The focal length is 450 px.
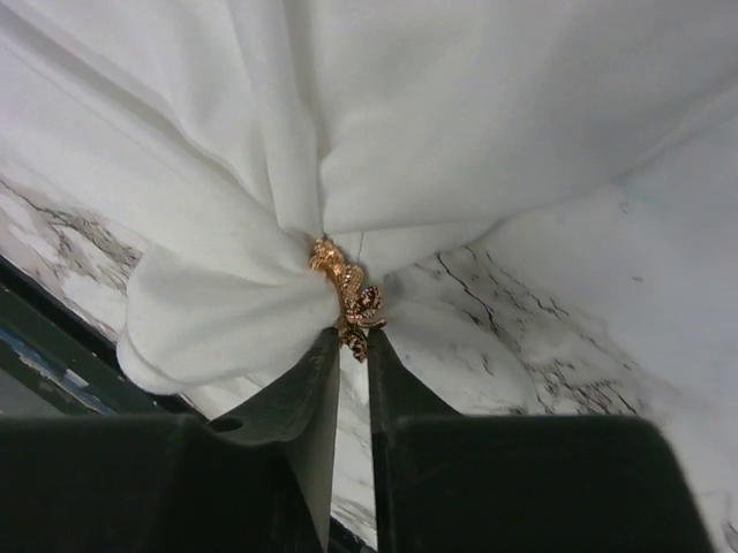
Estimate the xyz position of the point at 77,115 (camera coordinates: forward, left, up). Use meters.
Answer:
(0.129, 0.085, 0.047)

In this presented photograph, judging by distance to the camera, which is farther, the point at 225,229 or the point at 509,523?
the point at 225,229

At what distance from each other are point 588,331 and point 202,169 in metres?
0.119

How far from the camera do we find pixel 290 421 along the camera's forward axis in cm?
7.6

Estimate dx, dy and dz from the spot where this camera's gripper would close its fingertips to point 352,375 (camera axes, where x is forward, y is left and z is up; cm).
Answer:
(3.5, 0.2, -1.9)

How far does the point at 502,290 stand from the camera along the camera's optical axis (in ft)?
0.432

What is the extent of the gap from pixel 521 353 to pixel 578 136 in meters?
0.080

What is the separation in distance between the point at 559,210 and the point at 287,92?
70mm

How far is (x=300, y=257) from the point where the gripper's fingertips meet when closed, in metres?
0.033

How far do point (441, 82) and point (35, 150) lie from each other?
0.426 ft

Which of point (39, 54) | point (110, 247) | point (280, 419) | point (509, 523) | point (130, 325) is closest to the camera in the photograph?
point (509, 523)

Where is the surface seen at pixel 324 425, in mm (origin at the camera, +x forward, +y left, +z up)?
(100, 11, -33)

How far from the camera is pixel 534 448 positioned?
0.106 ft

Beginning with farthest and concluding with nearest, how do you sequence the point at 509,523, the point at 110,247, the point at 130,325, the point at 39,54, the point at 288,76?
the point at 110,247 → the point at 130,325 → the point at 39,54 → the point at 288,76 → the point at 509,523

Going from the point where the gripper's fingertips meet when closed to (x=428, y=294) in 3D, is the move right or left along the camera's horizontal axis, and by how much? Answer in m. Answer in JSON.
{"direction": "right", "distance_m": 0.024}

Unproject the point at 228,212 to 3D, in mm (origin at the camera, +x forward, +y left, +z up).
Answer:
(128, 41, 19)

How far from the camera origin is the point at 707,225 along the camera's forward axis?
0.100 m

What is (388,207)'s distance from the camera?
0.351ft

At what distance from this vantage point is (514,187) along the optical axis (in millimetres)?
90

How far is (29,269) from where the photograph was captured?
232mm

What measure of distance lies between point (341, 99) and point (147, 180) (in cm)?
6.6

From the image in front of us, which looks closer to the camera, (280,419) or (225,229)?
(280,419)

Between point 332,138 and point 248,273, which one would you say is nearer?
point 332,138

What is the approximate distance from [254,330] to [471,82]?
9.6 centimetres

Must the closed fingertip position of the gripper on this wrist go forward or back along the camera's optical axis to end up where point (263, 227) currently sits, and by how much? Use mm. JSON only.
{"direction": "back", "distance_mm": 20}

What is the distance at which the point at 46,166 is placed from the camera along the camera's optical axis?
0.142 m

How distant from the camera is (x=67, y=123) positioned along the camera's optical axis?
13.2 centimetres
